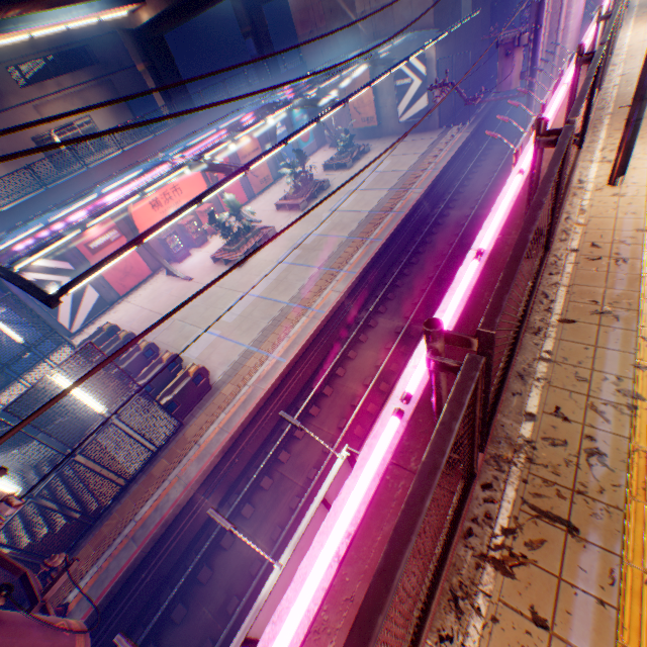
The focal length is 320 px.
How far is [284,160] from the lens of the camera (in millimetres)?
28406

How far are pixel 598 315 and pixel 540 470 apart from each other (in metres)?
2.17

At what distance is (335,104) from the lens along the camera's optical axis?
50.0ft

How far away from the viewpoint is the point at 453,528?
6.18 feet

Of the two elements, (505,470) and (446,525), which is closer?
(446,525)

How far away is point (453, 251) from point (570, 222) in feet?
41.3

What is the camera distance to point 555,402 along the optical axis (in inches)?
130

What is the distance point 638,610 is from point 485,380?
2.20 m

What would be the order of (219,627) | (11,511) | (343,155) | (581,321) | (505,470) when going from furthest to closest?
1. (343,155)
2. (219,627)
3. (11,511)
4. (581,321)
5. (505,470)

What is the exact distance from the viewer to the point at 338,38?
2741cm

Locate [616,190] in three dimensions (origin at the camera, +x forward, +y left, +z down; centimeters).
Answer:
(548, -495, -225)

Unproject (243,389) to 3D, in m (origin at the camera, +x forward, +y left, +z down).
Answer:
(12.95, 3.22, 2.65)

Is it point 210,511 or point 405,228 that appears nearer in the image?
point 210,511

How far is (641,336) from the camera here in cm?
354

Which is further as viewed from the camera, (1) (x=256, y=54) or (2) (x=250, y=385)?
(1) (x=256, y=54)

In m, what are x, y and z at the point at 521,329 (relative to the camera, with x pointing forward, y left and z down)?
(2.72, -1.66, 0.05)

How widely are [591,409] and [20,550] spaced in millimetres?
13570

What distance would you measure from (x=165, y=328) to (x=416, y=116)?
86.0ft

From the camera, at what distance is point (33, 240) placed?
1752 centimetres

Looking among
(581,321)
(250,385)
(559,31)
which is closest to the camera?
(581,321)

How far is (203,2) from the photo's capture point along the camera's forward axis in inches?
885

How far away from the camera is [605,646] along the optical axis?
2125mm

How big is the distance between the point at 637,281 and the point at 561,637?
4.00 metres
